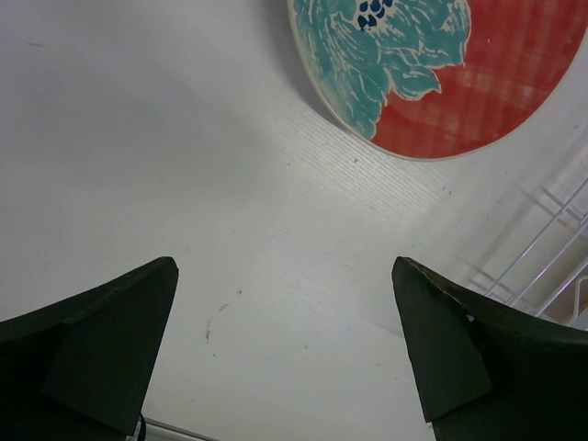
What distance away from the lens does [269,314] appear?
0.33 meters

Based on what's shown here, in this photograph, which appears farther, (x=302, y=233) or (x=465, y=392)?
(x=302, y=233)

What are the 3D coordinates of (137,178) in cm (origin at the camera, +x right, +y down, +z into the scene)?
(-12.1, -3.6, 27.1)

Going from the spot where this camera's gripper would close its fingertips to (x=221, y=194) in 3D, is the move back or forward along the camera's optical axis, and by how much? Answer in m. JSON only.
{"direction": "forward", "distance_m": 0.136}

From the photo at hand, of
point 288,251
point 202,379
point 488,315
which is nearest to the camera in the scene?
point 488,315

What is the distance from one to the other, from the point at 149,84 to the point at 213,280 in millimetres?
163

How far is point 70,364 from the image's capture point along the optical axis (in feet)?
0.27

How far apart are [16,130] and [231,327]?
226mm

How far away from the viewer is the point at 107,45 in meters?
0.24

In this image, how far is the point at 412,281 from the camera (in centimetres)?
12.4

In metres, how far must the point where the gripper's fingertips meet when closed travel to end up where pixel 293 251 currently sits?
0.16

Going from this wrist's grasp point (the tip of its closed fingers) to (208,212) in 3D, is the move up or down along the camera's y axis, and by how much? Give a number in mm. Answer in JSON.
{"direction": "up", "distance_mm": 27}

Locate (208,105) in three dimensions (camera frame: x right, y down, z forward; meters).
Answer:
(-0.064, -0.088, 0.260)

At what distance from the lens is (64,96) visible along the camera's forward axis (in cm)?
24.4

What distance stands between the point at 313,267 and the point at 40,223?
221 mm

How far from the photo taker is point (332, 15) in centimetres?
22.5

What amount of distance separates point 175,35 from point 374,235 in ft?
0.72

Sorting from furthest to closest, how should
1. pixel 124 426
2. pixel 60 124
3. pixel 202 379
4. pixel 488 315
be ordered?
pixel 202 379, pixel 60 124, pixel 124 426, pixel 488 315

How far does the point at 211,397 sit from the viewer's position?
1.175 ft

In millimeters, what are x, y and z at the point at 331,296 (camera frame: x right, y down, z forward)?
(32, 66, 336)

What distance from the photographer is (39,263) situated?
0.28 meters

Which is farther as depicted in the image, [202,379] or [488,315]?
[202,379]

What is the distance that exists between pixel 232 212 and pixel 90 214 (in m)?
0.11

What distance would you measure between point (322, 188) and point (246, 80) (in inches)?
3.99

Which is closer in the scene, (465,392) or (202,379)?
(465,392)

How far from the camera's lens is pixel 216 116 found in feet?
0.86

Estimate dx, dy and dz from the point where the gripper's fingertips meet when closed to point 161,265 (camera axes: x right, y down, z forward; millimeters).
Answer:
(-45, -1, -15)
